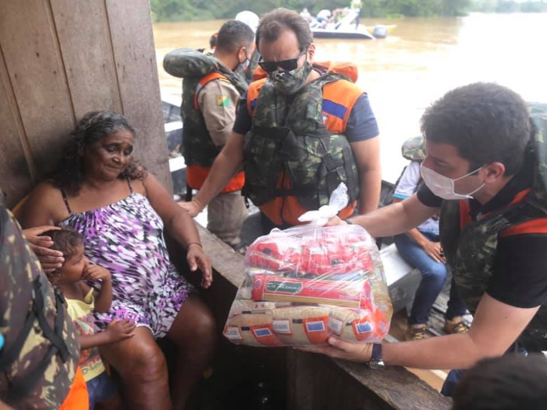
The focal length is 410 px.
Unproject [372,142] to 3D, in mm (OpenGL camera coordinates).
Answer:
(543, 338, -2212)

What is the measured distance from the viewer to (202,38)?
2489cm

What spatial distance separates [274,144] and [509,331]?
143cm

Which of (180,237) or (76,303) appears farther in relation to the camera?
(180,237)

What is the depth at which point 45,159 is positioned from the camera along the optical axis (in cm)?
195

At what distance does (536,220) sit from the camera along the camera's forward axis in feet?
3.93

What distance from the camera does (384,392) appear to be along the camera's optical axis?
52.8 inches

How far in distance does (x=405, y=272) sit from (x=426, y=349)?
194 centimetres

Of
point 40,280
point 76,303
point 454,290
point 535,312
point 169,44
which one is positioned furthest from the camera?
point 169,44

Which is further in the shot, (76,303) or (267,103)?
(267,103)

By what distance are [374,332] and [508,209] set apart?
0.59 meters

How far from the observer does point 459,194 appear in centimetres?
145

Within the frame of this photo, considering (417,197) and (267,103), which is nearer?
(417,197)

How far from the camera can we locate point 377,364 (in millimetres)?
1408

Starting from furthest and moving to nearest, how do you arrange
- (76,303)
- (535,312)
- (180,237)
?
(180,237) → (76,303) → (535,312)

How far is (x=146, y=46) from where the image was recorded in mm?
2140

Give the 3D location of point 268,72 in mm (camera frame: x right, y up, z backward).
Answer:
(-24, 699, -2175)

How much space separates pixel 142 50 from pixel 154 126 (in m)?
0.41

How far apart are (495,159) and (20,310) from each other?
1330mm

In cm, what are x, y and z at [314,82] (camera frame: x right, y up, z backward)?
(22, 65, -219)

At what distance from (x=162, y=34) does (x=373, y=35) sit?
1400 cm

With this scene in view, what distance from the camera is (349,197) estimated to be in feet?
7.63

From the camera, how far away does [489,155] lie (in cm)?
124
